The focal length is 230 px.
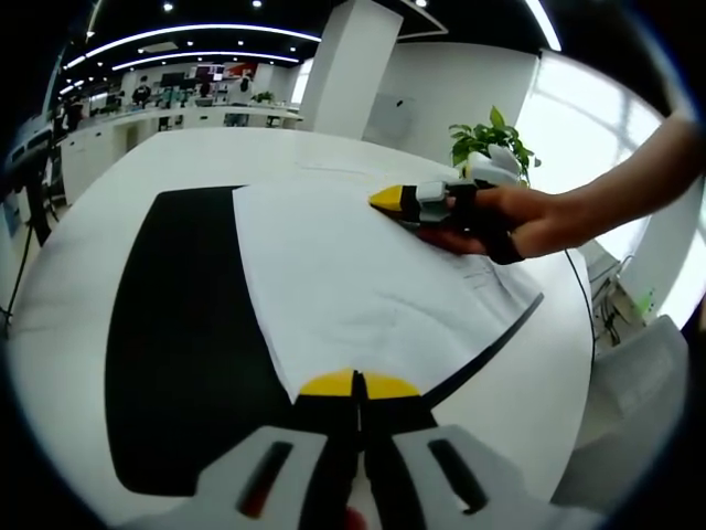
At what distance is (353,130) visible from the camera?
269.8 cm

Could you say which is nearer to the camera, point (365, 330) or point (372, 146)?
point (365, 330)

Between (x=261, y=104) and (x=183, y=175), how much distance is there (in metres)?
5.105

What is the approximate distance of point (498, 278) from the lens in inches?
9.88

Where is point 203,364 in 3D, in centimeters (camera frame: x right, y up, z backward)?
(-8.3, -5.4, -9.8)

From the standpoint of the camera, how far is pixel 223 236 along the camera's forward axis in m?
0.188

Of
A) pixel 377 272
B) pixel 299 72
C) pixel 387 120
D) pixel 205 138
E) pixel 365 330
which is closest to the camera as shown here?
pixel 365 330

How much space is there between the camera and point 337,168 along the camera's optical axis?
47.2 centimetres

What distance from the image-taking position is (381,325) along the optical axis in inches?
6.05

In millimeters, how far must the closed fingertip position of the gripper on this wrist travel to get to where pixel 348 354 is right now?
17

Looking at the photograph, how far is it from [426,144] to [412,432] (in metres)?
3.183

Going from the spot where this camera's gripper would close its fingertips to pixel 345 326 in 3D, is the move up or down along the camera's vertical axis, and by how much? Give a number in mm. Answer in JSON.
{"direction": "up", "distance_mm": 19}

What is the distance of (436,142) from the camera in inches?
99.50

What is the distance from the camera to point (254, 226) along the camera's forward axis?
21.1cm

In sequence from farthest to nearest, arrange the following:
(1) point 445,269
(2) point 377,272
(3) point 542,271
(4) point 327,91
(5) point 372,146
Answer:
(4) point 327,91 → (5) point 372,146 → (3) point 542,271 → (1) point 445,269 → (2) point 377,272

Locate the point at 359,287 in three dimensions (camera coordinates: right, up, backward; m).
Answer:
(0.002, -0.017, -0.179)

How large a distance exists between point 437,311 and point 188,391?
181mm

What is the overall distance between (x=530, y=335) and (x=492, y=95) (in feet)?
9.566

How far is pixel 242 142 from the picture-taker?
504mm

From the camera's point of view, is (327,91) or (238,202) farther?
(327,91)

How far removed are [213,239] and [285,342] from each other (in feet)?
0.409

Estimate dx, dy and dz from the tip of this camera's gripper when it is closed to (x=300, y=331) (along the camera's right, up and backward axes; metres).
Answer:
(-0.037, 0.018, -0.019)

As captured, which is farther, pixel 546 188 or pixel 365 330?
pixel 546 188

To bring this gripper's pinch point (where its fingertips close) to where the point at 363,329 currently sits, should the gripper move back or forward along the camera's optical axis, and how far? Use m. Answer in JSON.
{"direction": "forward", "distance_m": 0.032}

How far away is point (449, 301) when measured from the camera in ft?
0.626

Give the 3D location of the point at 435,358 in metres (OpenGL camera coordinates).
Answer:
(0.053, -0.062, -0.140)

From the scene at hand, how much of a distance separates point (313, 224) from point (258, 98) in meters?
5.805
